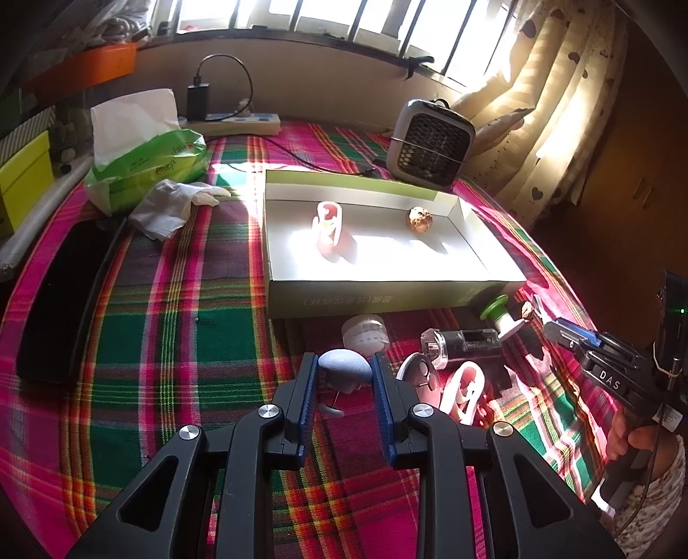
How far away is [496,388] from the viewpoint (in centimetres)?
17.1

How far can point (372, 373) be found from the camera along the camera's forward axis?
0.114 meters

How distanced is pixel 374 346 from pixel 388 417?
0.072 meters

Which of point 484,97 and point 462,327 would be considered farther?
point 484,97

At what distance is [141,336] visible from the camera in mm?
130

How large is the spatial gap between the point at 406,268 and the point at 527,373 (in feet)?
0.497

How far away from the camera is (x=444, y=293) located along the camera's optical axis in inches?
7.54

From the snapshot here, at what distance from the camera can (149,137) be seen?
190 mm

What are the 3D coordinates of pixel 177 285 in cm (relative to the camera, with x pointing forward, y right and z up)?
(16.1, -11.7, 0.5)

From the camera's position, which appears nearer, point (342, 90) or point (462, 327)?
point (462, 327)

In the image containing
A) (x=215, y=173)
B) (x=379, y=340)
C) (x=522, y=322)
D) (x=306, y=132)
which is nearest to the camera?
(x=379, y=340)

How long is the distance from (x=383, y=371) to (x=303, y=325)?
0.260ft

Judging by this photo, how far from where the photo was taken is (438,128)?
11.86 inches

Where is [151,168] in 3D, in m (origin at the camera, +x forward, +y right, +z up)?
(0.190, -0.190, 0.122)

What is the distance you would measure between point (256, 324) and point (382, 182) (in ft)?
0.654

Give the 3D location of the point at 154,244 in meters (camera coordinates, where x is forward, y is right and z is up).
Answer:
(0.177, -0.158, 0.040)

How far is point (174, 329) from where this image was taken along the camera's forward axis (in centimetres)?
14.1

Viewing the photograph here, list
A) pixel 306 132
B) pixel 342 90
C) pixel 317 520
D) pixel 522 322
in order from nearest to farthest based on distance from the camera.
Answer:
pixel 317 520
pixel 522 322
pixel 306 132
pixel 342 90

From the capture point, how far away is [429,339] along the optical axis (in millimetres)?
170

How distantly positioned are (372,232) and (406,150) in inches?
6.95

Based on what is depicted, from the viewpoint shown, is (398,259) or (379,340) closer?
(379,340)

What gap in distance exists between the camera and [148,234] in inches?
7.08

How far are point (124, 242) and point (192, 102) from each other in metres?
0.312
